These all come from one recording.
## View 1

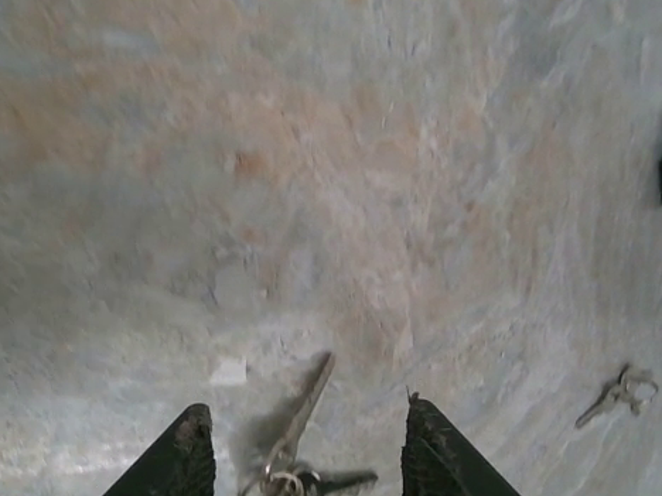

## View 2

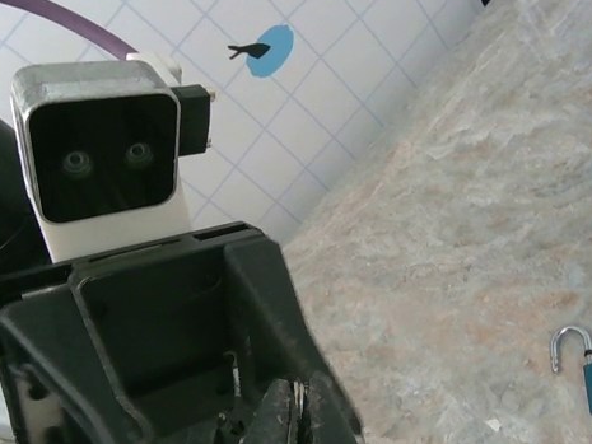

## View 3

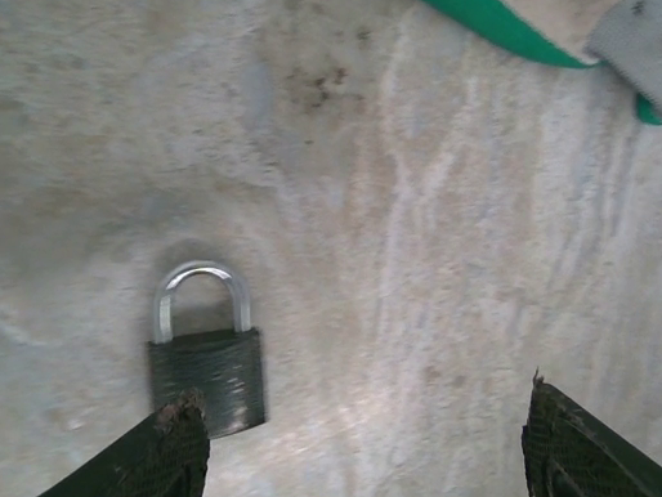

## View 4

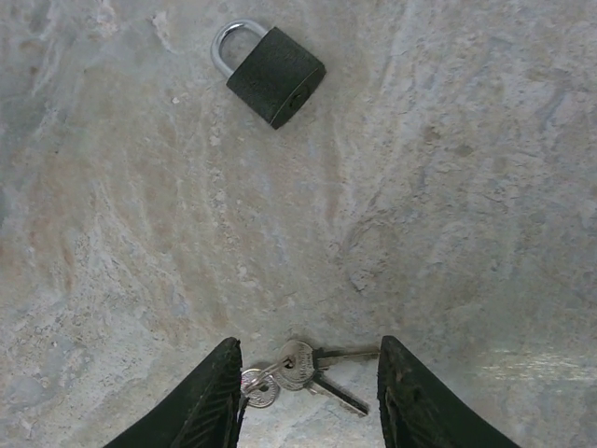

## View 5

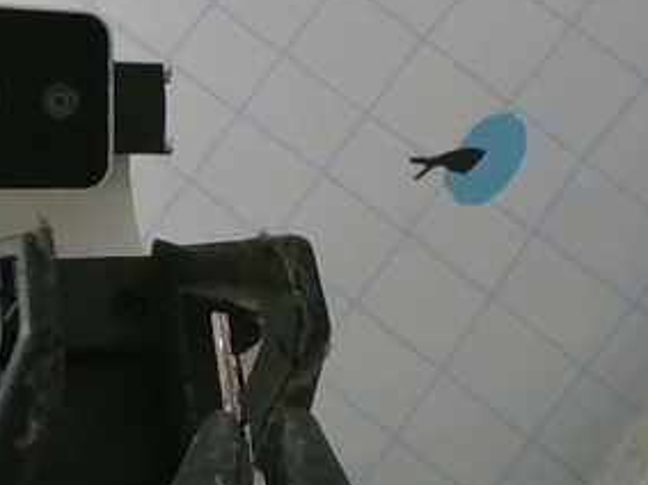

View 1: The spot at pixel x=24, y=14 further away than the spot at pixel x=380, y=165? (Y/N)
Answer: N.
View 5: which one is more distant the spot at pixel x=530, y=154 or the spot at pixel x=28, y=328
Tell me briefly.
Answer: That's the spot at pixel x=530, y=154.
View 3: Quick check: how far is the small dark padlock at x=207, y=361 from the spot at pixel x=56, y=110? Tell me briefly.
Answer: About 77 mm, straight-line.
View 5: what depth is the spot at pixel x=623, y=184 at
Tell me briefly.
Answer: Approximately 751 mm.
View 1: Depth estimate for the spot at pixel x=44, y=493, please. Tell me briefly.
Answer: 121 mm.
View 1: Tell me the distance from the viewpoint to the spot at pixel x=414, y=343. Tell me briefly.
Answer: 193 mm, roughly.
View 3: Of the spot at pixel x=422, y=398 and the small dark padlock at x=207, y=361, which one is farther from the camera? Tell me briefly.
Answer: the spot at pixel x=422, y=398
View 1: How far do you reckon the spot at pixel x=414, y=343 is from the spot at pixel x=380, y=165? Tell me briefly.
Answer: I'd say 63 mm.
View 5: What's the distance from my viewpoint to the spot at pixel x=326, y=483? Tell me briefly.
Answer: 78 mm, roughly.
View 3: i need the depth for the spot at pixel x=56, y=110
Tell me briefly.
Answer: That's 133 mm.
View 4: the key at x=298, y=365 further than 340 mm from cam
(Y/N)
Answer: N.
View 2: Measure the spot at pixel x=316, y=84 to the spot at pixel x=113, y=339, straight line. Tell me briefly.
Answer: About 651 mm apart.
